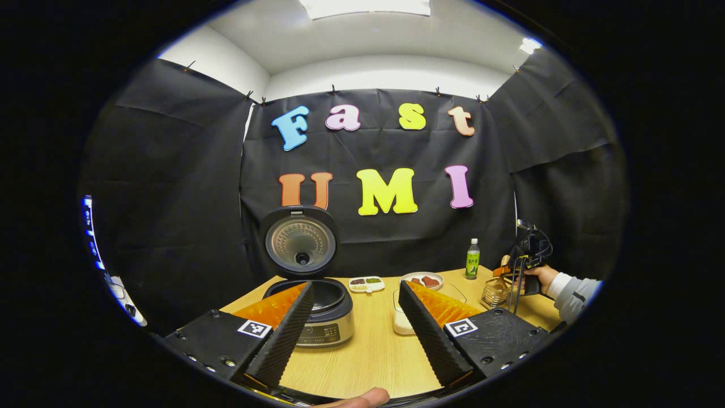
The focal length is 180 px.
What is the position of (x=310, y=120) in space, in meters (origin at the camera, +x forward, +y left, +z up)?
(0.993, 0.316, 0.605)

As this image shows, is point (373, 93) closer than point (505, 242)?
No

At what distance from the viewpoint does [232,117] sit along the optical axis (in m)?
0.799

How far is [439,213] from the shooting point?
92.1 cm

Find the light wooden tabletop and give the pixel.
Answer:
(368,357)

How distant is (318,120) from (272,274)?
1.118 meters

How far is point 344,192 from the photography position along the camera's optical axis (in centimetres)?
96.7

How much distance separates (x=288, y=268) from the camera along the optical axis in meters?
0.458

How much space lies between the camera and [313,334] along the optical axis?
0.270 m

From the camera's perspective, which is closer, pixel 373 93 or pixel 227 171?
pixel 227 171

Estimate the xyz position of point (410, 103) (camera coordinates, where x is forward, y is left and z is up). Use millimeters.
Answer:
(994, -333, 768)

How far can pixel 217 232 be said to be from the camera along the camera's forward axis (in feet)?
2.444

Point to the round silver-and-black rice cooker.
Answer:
(317, 311)

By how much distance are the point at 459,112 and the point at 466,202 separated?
0.704 metres

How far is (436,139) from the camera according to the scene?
3.161 feet

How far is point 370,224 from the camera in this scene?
950 millimetres

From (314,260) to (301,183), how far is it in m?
0.593

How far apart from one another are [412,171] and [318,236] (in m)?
0.706

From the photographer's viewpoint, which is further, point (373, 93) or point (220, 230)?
point (373, 93)
